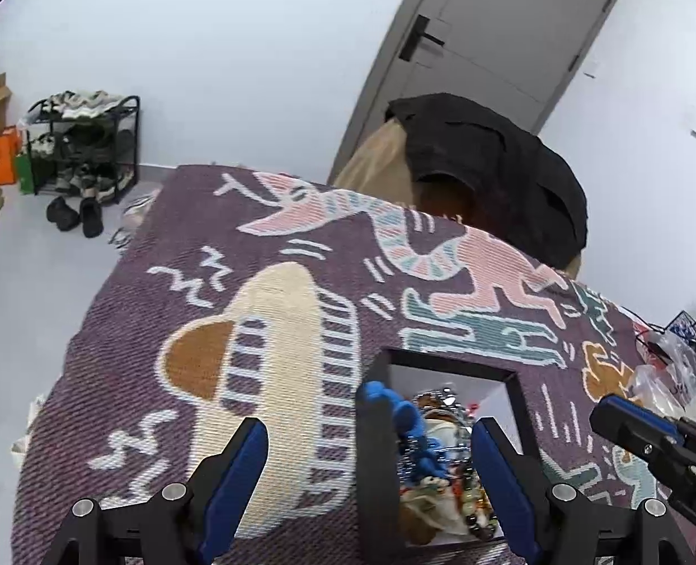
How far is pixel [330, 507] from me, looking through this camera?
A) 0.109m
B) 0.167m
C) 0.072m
B
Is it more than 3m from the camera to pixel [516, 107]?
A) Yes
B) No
B
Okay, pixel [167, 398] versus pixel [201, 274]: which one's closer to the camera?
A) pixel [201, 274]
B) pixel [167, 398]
B
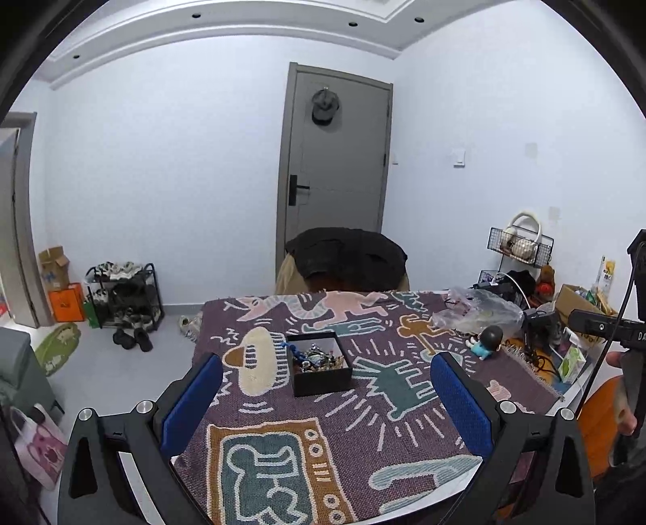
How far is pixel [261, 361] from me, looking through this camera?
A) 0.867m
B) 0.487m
B
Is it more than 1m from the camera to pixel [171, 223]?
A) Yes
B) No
A
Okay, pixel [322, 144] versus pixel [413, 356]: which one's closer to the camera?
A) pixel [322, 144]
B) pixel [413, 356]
B
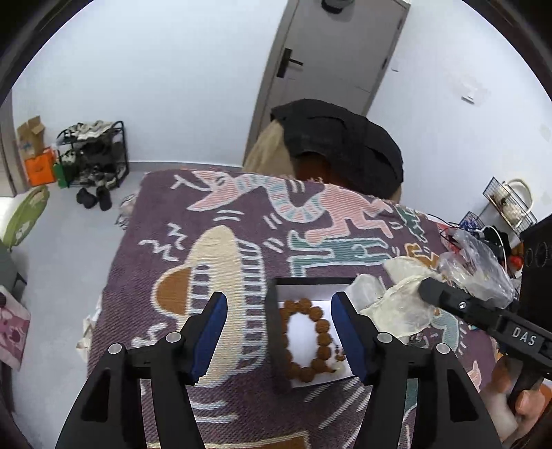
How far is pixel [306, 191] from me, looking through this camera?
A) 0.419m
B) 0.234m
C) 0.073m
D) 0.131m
A
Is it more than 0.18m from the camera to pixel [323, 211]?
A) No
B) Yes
B
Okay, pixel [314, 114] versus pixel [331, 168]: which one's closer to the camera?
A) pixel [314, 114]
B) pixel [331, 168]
A
